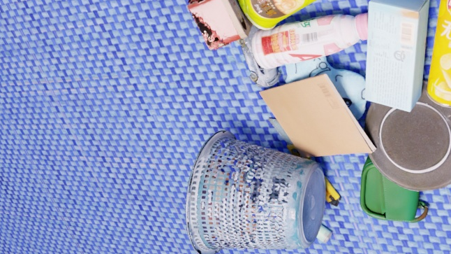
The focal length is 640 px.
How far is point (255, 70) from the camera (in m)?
1.083
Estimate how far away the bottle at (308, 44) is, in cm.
101.5
